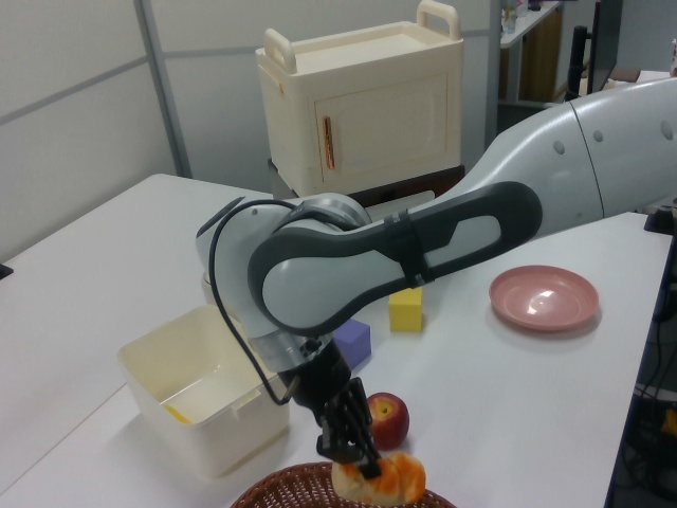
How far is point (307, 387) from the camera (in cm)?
69.5
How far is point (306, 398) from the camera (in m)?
0.701
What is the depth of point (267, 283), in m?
0.549
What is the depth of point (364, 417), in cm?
75.5
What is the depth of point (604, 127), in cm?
52.8
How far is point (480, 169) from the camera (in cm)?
54.5
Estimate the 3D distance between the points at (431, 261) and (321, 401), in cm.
24.2
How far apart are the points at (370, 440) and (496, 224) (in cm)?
35.3
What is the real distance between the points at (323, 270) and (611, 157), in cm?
25.3
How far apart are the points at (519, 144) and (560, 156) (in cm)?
3.5
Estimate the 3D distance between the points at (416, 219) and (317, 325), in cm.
12.6
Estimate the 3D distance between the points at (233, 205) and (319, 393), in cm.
22.1
